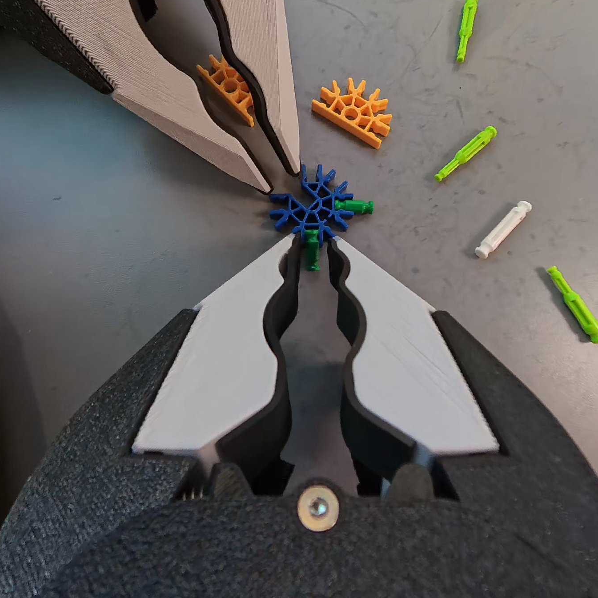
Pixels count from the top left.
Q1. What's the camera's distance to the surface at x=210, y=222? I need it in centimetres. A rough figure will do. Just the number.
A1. 16

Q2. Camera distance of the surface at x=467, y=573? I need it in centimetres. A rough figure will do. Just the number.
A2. 5

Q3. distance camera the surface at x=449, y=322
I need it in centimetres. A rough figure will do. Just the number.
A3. 9

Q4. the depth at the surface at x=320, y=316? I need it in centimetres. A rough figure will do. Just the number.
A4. 16

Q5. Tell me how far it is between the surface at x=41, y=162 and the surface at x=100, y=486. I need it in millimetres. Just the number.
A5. 162

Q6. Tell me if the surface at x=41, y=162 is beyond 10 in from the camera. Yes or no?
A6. no

